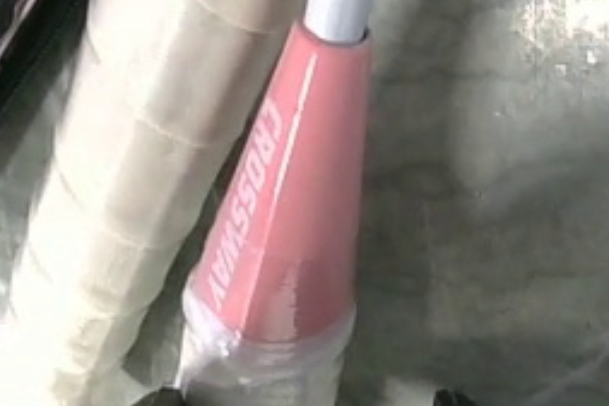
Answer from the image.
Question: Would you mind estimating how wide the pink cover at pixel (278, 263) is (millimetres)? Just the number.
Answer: 16

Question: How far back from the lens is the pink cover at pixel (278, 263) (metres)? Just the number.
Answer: 0.12

